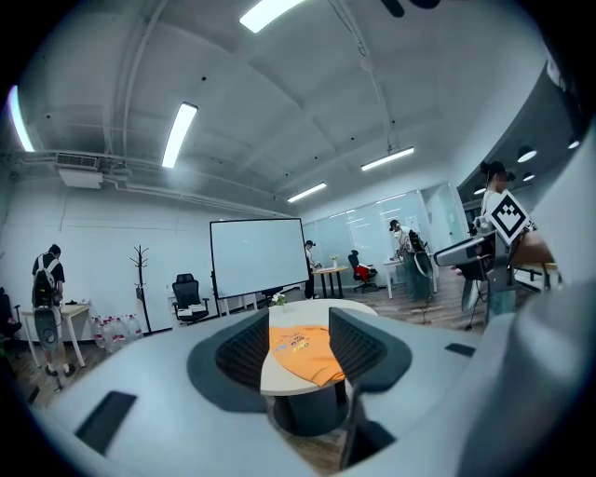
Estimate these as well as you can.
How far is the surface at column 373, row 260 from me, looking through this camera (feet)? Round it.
12
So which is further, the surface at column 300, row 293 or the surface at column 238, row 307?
surface at column 300, row 293
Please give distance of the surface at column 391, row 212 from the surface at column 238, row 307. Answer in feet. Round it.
16
